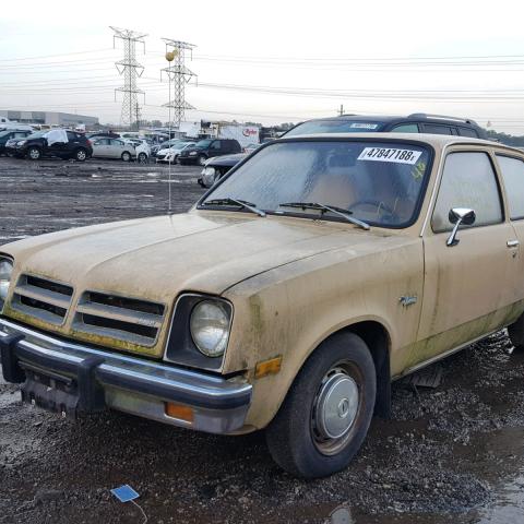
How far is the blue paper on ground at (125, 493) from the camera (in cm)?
307.5
